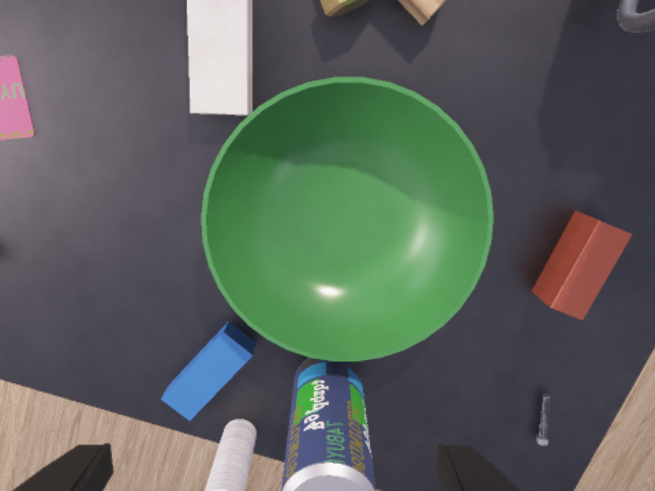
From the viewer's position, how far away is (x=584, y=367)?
0.395m

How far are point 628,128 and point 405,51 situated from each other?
0.164 m

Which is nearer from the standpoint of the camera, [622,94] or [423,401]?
[622,94]

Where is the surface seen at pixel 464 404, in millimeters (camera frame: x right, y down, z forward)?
(111, 128, 404)

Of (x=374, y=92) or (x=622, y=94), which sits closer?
(x=374, y=92)

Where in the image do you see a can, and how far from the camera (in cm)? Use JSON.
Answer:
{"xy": [328, 430], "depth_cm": 29.2}

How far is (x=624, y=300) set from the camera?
1.249 ft

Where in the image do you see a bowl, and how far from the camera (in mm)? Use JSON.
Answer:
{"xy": [347, 218], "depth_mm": 359}

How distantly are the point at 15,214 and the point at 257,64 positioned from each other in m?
0.207

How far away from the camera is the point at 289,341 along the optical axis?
334 mm

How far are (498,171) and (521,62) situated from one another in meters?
0.074

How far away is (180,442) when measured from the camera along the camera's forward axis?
1.270 metres

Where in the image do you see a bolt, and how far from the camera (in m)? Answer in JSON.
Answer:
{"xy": [542, 434], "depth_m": 0.403}

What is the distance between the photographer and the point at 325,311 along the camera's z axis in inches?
14.12

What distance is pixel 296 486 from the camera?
26.5 centimetres

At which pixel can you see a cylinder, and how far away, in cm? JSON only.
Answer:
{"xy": [232, 457], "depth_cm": 36.1}

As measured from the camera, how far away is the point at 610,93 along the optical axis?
0.341m

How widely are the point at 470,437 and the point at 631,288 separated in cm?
17.1

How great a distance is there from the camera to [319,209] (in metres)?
0.358

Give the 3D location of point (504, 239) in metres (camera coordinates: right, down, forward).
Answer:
(0.130, -0.004, 0.368)

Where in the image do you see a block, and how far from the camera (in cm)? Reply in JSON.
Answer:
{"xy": [209, 371], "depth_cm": 37.3}

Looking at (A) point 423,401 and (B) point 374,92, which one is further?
(A) point 423,401
